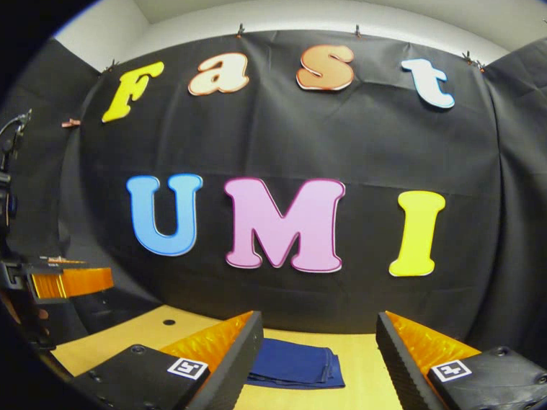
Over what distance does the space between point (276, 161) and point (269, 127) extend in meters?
0.135

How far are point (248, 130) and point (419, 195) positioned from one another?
613 mm

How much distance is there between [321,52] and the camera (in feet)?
2.275

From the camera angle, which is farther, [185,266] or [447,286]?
[185,266]

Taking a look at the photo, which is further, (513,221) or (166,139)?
(166,139)

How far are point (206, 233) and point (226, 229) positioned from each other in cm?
8.3

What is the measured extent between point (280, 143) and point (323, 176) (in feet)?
0.610

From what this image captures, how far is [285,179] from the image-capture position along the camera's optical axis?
28.33 inches

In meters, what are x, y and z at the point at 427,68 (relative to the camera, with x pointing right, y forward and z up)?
(0.561, 0.600, 0.624)

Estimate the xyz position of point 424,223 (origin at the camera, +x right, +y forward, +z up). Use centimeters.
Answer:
(47.4, 61.5, -6.7)

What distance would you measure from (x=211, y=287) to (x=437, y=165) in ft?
3.091

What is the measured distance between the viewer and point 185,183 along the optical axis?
79.7cm

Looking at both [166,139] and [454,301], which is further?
[166,139]

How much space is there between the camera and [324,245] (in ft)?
2.263

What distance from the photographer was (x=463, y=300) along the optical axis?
570 mm

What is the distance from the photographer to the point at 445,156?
599 millimetres

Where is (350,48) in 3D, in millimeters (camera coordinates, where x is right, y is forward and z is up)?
(257, 665, 696)

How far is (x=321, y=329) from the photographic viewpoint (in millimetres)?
709

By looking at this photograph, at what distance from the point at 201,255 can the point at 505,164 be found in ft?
3.989

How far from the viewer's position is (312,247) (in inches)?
27.48

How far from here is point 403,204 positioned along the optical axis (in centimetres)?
63.2
